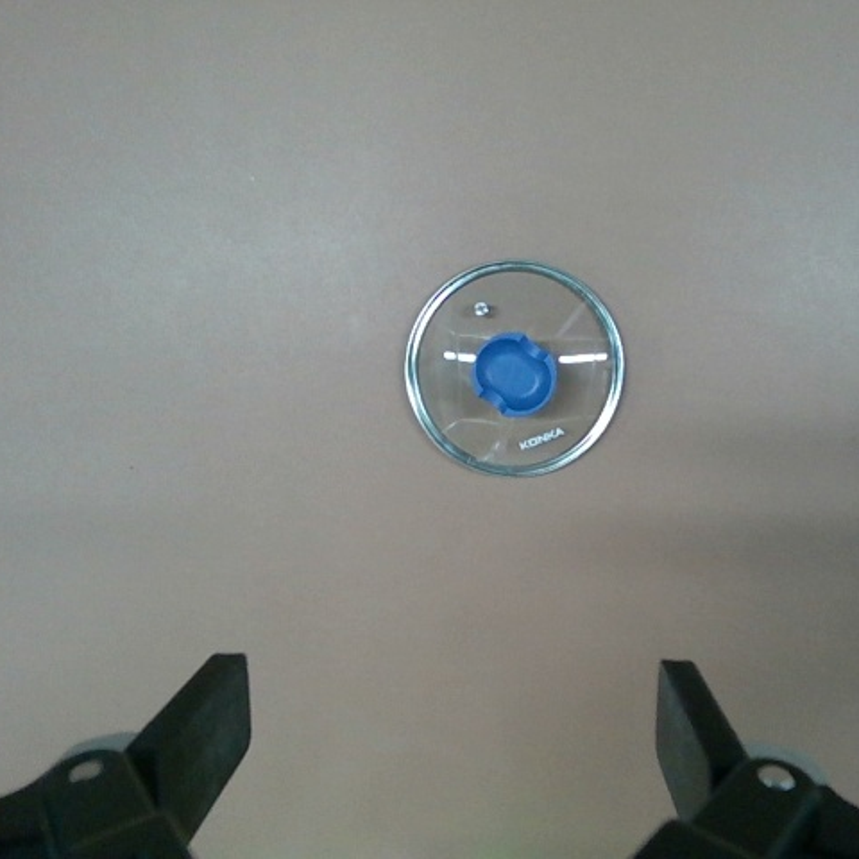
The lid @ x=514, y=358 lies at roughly 51 cm from the camera.
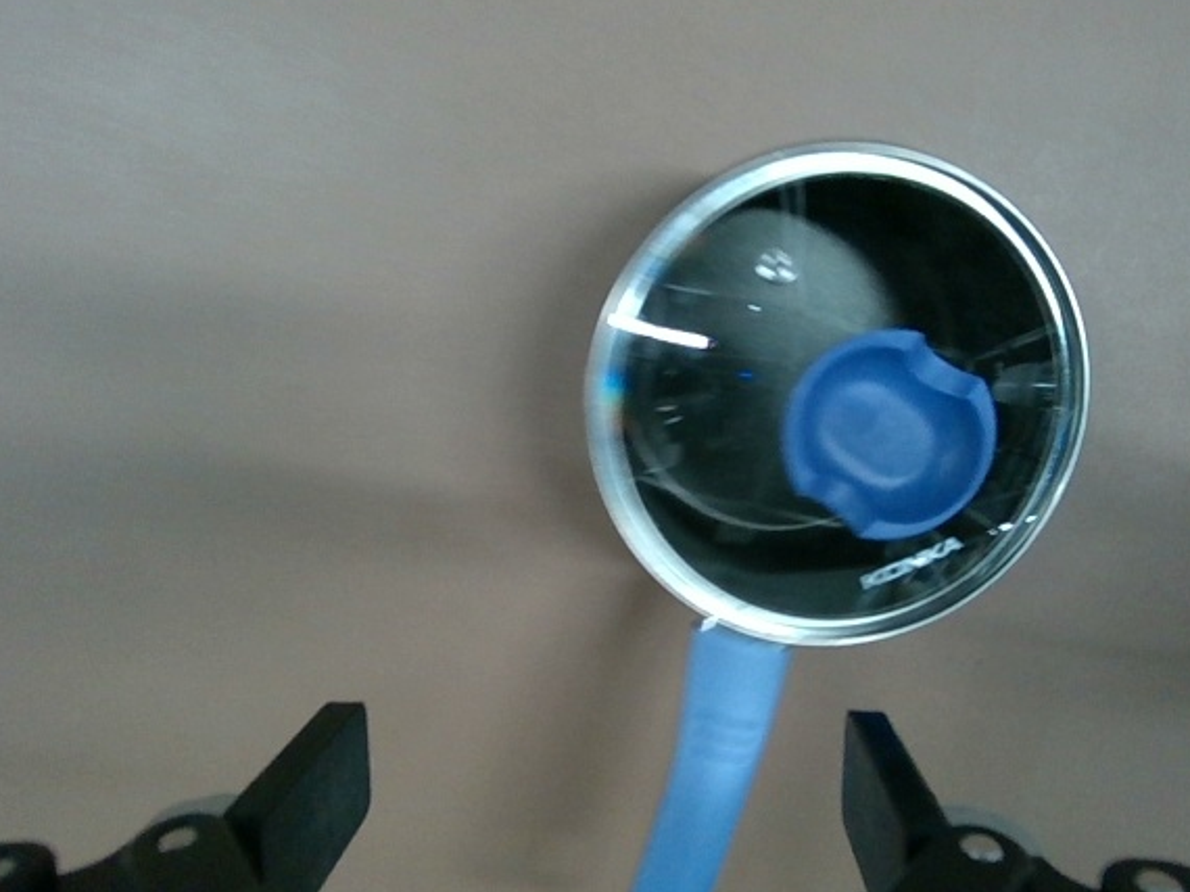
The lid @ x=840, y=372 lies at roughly 23 cm from the camera.
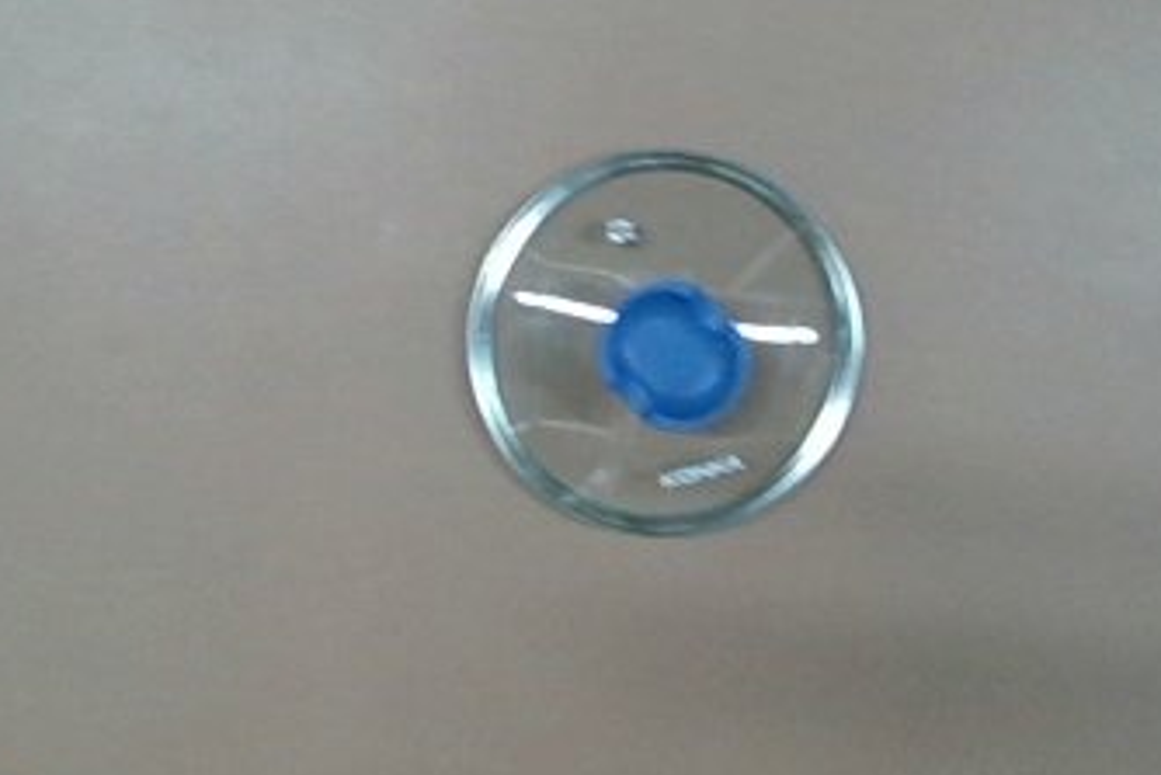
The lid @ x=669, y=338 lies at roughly 55 cm from the camera.
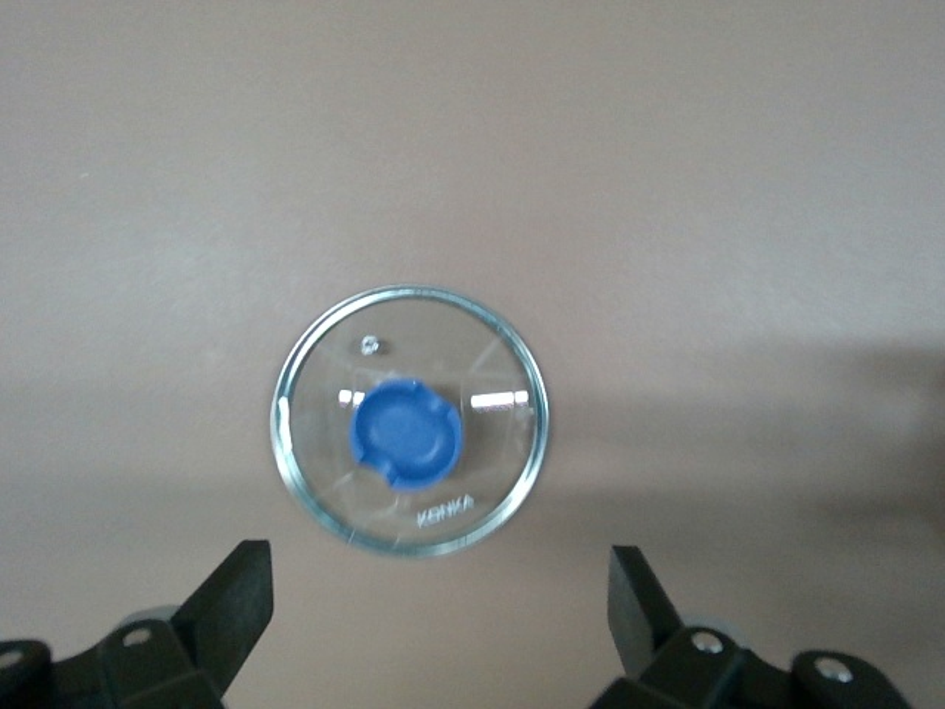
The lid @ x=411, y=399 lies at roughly 31 cm from the camera.
